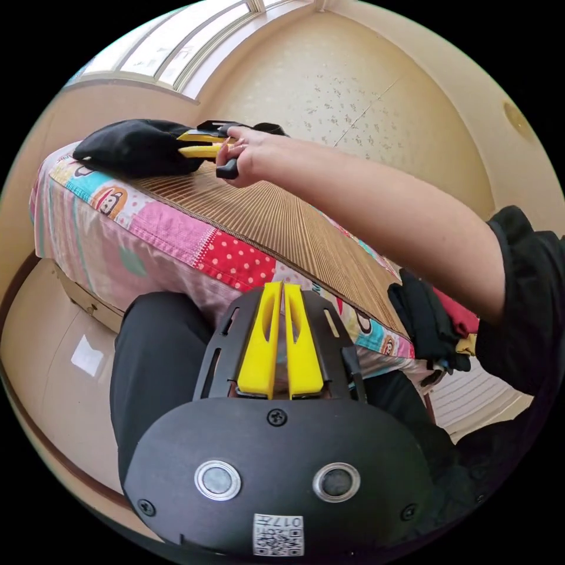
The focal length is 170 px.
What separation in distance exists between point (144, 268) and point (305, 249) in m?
0.46

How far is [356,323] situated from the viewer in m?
0.48

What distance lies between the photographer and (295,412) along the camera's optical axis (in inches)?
1.89

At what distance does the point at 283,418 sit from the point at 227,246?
336 mm

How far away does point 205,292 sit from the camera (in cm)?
33.5

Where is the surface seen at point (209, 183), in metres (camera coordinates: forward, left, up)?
(0.479, 0.264, 0.368)

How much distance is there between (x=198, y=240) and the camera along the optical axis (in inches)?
11.88

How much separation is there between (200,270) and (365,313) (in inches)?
19.94

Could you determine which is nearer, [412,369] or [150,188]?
[150,188]

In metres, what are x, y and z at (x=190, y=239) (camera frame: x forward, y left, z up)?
(0.295, 0.189, 0.098)

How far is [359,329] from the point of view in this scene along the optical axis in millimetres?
480

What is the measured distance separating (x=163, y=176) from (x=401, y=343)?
43.13 inches

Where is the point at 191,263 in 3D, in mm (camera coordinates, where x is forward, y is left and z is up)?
(293, 181, 48)

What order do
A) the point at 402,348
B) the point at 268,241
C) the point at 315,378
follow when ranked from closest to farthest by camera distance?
the point at 315,378
the point at 268,241
the point at 402,348

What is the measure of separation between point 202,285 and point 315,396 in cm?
32.6

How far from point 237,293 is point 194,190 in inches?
13.77

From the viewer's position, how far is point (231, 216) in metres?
0.40

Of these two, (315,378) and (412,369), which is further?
(412,369)

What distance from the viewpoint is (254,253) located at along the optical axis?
362 millimetres

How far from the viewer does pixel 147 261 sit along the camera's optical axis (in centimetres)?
28.3

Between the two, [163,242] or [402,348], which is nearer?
[163,242]

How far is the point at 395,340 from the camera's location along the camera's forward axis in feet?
1.94

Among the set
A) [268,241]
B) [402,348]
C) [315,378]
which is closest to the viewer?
[315,378]
